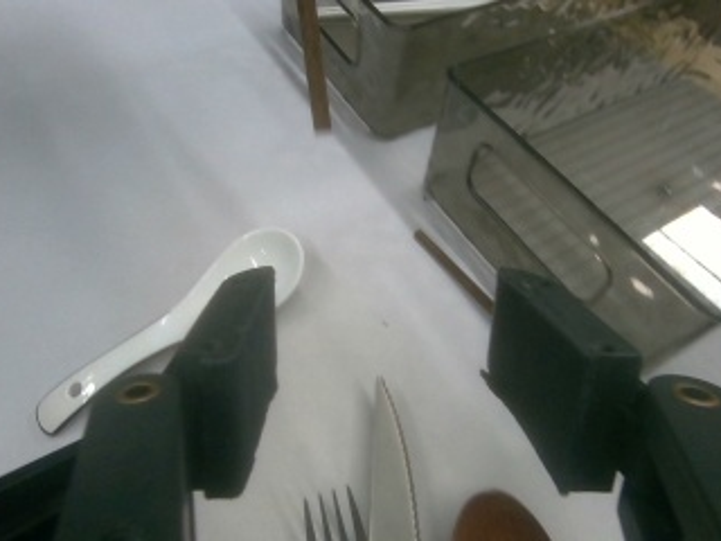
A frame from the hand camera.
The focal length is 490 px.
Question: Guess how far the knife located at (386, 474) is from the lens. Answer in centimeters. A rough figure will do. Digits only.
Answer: 19

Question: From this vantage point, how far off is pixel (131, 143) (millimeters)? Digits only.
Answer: 296

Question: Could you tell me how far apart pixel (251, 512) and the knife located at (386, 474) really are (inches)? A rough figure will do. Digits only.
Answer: 2

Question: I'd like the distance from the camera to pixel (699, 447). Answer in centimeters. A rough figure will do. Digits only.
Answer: 6

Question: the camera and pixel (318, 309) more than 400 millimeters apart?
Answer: no

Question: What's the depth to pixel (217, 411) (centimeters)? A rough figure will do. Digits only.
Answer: 7

